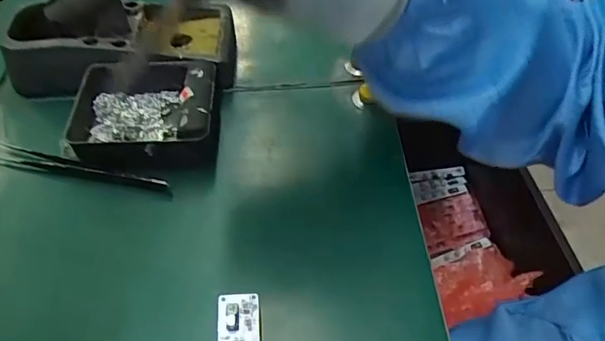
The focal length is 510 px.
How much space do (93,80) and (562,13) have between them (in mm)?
324

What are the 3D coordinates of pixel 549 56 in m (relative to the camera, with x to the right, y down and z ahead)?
(0.146, -0.067, 0.301)

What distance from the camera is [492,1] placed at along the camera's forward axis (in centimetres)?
27.4

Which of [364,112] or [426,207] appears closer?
[364,112]

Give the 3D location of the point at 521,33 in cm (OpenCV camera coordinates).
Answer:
(11.9, -7.5, 27.8)

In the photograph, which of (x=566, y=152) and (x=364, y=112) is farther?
(x=364, y=112)

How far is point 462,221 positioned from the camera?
1166 mm

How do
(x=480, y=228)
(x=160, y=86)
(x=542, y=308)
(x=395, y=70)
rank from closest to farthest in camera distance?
(x=395, y=70) → (x=160, y=86) → (x=542, y=308) → (x=480, y=228)

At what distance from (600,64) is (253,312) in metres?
0.257

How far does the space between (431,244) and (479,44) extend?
34.41 inches

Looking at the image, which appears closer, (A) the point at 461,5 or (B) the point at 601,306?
(A) the point at 461,5

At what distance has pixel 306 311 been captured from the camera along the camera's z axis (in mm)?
458

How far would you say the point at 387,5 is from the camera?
26.4cm

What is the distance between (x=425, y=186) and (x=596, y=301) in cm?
82.5

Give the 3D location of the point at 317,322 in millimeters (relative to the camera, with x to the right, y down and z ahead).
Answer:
(14, 138, 460)

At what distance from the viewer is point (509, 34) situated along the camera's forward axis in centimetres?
27.9

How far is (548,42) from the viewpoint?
0.293 meters

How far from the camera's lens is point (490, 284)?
87.2 centimetres

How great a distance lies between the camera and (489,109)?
29.1 cm

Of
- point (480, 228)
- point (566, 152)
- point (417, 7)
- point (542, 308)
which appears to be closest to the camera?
point (417, 7)

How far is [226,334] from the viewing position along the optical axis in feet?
0.845

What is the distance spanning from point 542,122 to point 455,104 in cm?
7.9

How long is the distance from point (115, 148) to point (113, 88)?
0.078 metres
